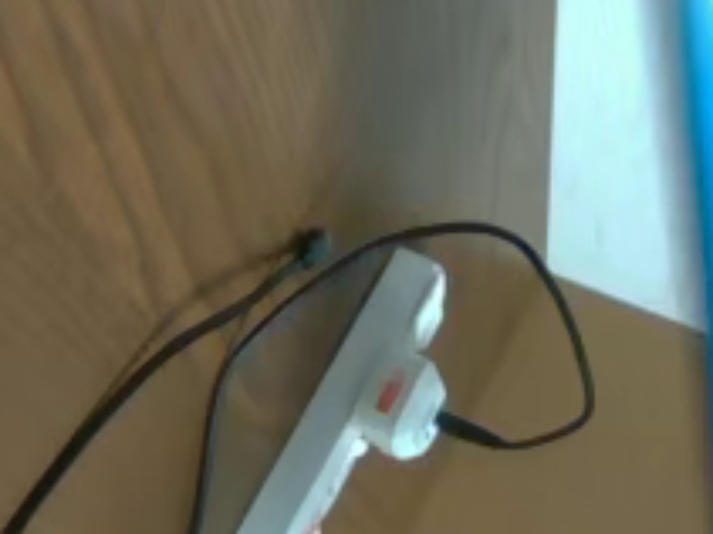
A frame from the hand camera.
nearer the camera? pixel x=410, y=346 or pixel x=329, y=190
pixel x=329, y=190

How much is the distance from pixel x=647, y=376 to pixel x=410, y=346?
47.6 cm

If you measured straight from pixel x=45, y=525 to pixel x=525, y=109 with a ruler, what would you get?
46.6 cm

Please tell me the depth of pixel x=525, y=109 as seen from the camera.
74.1 cm

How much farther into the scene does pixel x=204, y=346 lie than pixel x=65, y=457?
6.2 cm

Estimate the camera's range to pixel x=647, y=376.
99.3 cm

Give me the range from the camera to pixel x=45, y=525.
38.1 cm

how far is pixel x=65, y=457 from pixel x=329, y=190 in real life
17.5 cm

